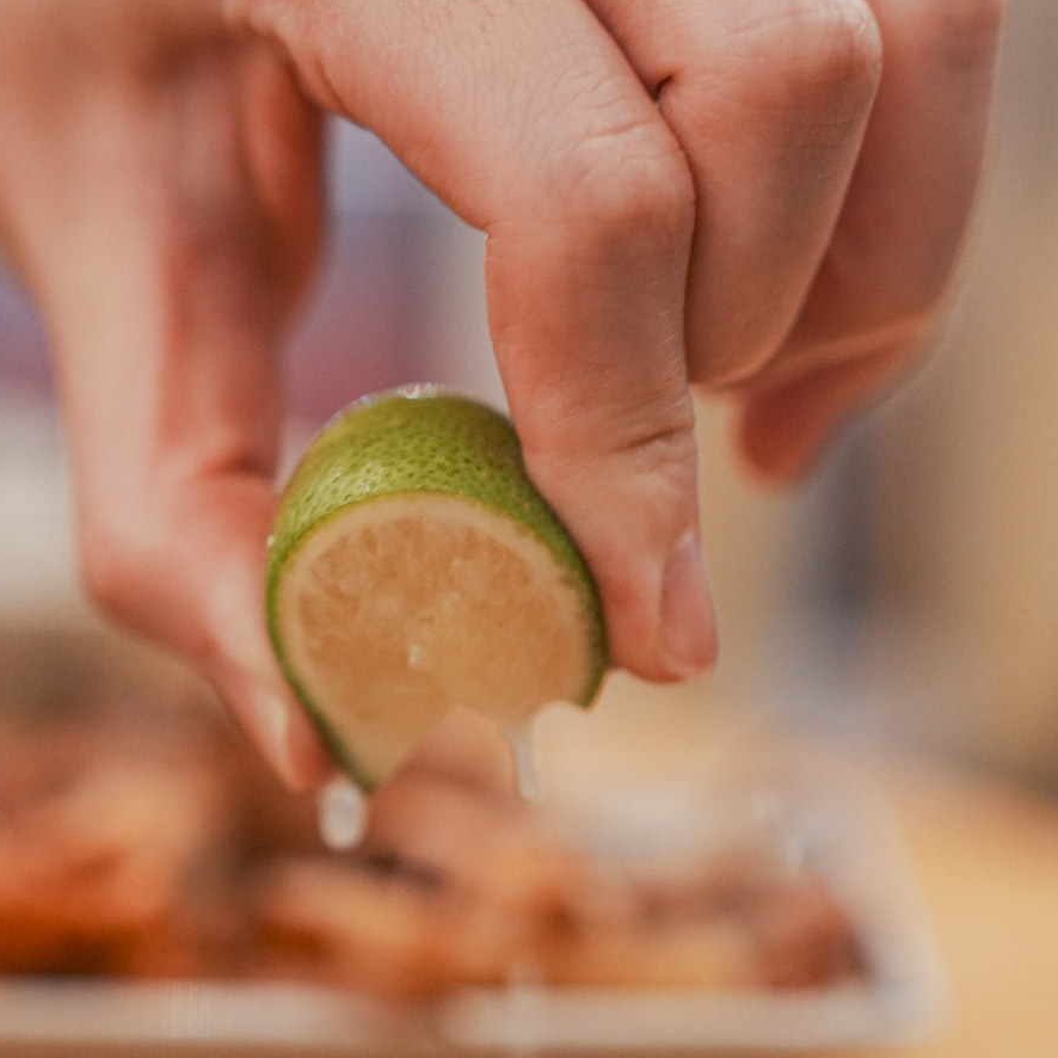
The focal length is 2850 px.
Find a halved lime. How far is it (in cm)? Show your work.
Position in the image: (423, 580)
Edges: (388, 394), (442, 719)
Span in pixels = sqrt((442 - 388)^2 + (719 - 394)^2) = 329 px
Actual span ≈ 3.7 cm
Depth = focal length * actual span / span in pixels = 2850 * 3.7 / 329 = 32.1 cm
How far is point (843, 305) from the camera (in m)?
0.35
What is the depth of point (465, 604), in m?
0.32
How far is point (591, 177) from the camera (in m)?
0.28
